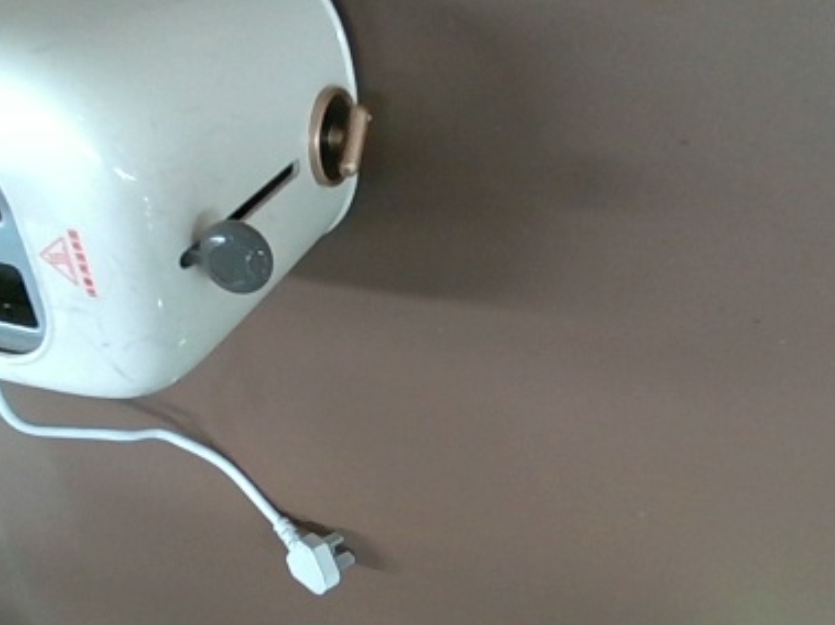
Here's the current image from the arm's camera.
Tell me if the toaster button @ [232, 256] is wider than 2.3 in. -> No
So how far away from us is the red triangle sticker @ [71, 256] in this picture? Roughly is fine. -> The red triangle sticker @ [71, 256] lies at roughly 26 cm from the camera.
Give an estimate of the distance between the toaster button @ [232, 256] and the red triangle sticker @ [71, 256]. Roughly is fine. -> The vector from the toaster button @ [232, 256] to the red triangle sticker @ [71, 256] has a length of 5 cm.
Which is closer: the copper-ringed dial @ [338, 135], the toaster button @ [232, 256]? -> Looking at the copper-ringed dial @ [338, 135] and the toaster button @ [232, 256], what sits nearer the lens is the toaster button.
